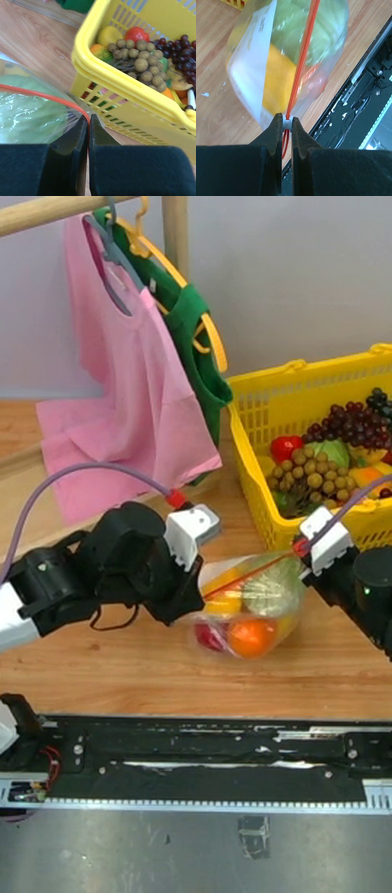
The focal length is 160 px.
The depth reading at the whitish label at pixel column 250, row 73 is 0.152 m.
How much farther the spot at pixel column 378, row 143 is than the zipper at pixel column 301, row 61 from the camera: 0.283 m.
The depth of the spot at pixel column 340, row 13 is 0.161 m.
